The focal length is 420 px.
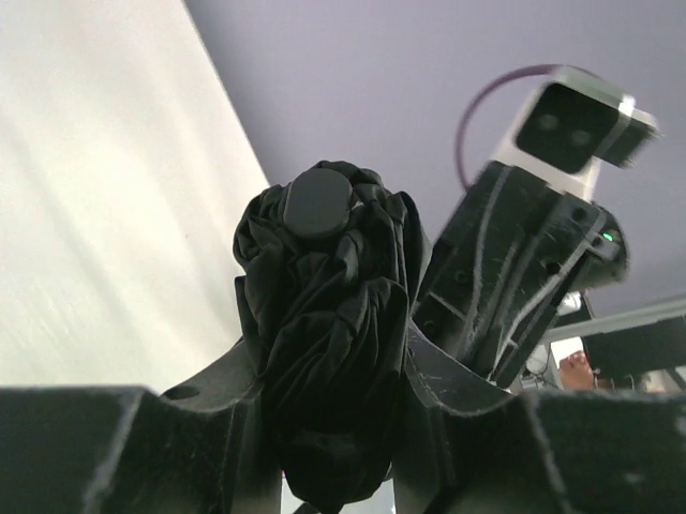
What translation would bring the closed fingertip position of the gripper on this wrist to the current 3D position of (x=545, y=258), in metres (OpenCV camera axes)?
(0.093, -0.018, 0.042)

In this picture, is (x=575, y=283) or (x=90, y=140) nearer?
(x=575, y=283)

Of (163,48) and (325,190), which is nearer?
(325,190)

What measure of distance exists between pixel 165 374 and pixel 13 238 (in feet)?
0.63

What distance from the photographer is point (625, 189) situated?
750mm

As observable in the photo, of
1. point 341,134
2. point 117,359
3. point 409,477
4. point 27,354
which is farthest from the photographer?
point 341,134

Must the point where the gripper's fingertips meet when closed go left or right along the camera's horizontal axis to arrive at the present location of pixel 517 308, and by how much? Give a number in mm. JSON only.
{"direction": "right", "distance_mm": 78}

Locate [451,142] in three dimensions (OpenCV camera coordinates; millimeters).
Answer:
(196, -219, 779)

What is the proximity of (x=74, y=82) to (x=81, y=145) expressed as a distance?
0.07m

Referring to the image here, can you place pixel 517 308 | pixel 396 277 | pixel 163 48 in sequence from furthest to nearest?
pixel 163 48 → pixel 517 308 → pixel 396 277

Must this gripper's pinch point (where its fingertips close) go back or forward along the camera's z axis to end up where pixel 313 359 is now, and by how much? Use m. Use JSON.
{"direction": "back", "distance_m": 0.059}

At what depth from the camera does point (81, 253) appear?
0.39 meters

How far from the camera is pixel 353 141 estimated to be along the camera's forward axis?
817 mm

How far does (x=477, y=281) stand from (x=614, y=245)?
70mm

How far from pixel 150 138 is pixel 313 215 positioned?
0.51 m

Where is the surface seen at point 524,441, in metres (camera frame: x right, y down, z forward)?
(0.013, 0.014, 0.031)

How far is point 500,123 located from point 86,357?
714mm

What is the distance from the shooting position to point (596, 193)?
0.76m

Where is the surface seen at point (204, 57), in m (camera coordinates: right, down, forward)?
(-0.241, -0.343, 0.702)

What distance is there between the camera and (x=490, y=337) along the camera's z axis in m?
0.19

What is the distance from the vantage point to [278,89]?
805 mm

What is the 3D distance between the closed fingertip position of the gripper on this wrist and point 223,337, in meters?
0.44

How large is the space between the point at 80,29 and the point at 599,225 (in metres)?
0.56

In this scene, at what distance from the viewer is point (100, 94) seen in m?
0.47

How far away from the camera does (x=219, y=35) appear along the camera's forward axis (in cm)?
78.7

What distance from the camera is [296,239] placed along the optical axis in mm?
95

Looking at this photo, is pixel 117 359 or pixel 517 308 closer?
pixel 517 308
